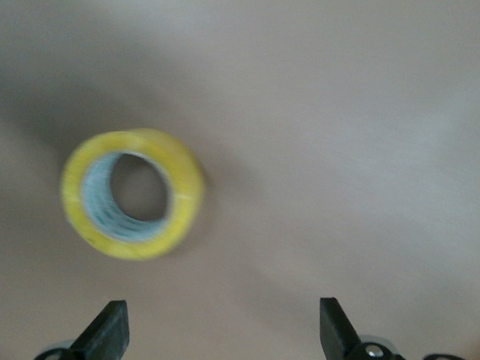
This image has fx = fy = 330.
Up or down, in the image from the gripper's camera, to point the fingers at the tape at x=186, y=193?
=> Up
Estimate how far the tape at x=186, y=193 sits to the left or right of the gripper tips.
=> 1.5 in to the left
